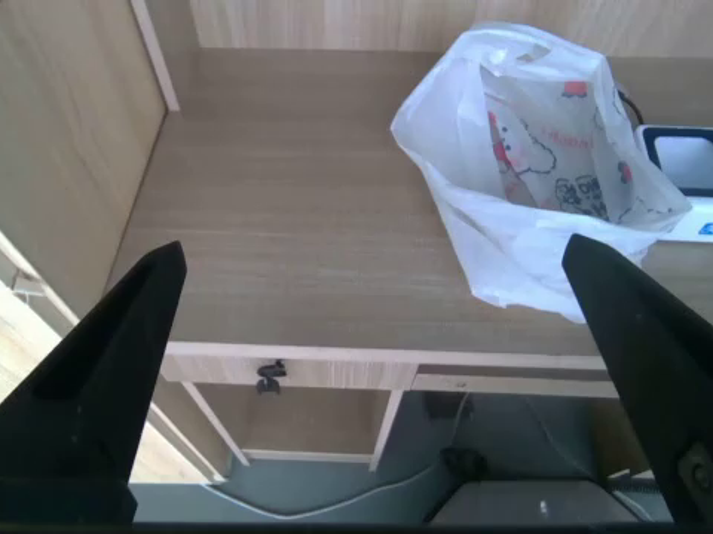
**Question:** is the camera less than 31 centimetres away from the bag at (535, 163)
(A) Yes
(B) No
**Answer:** (B) No

**Question:** Say which is more distant from the camera: the point at (569, 134) or the point at (195, 217).
(A) the point at (195, 217)
(B) the point at (569, 134)
**Answer:** (B) the point at (569, 134)

**Question:** distance from the bag at (535, 163) to the point at (566, 487)?
(A) 145.0 centimetres
(B) 76.7 centimetres
(C) 40.6 centimetres
(D) 273.9 centimetres
**Answer:** (B) 76.7 centimetres

**Question:** What is the distance between the point at (195, 217) and the point at (569, 134), measured point to point?
(A) 72.2 centimetres
(B) 26.4 centimetres
(C) 15.9 centimetres
(D) 43.7 centimetres
**Answer:** (D) 43.7 centimetres

**Question:** Is it the case that the point at (189, 114) is closer to the camera than the point at (566, 487)?
(A) Yes
(B) No
**Answer:** (A) Yes

**Question:** Work out how far the point at (297, 141) is from the camera's viewpoint.
(A) 29.5 centimetres
(B) 59.5 centimetres
(C) 119.9 centimetres
**Answer:** (B) 59.5 centimetres

